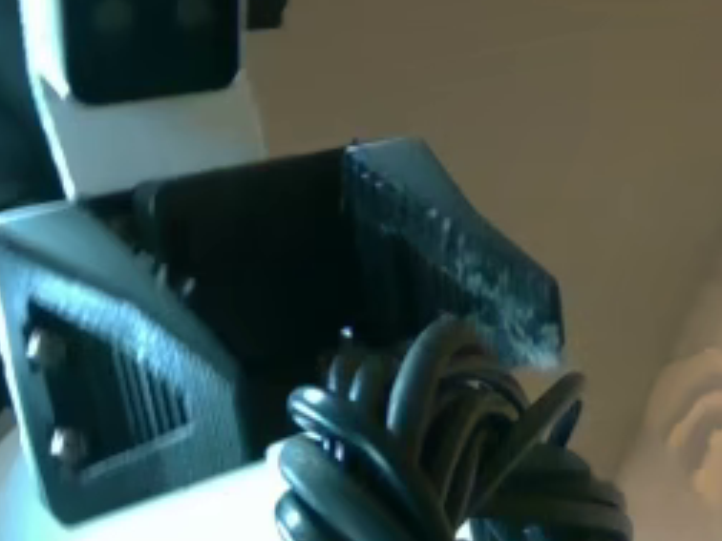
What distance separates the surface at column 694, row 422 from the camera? approximately 0.755 m
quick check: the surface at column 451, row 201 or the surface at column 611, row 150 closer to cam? the surface at column 451, row 201
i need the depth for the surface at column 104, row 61 approximately 0.205 m
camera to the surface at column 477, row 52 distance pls approximately 0.897 m
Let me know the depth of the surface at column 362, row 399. approximately 0.093 m
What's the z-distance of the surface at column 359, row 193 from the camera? approximately 0.223 m
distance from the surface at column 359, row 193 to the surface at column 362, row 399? approximately 0.134 m
